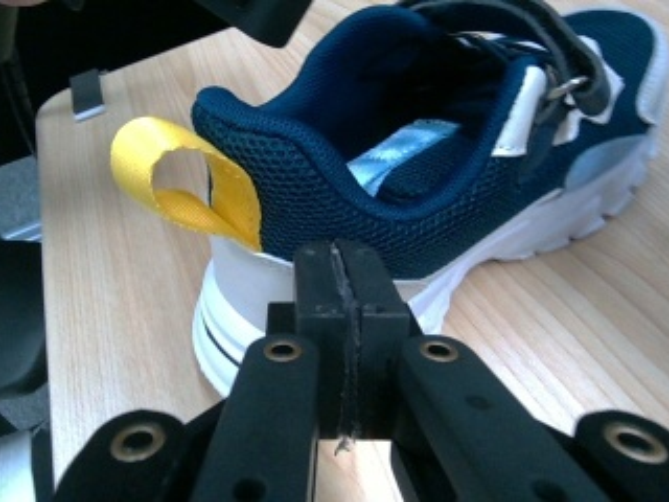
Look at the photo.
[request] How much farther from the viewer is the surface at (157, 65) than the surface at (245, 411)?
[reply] Estimated 24.6 centimeters.
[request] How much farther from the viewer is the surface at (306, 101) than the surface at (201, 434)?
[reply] Estimated 7.7 centimeters.
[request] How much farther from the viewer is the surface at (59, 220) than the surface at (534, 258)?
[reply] Estimated 4.0 centimeters.
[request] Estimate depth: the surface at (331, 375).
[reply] Maybe 7.9 centimeters.
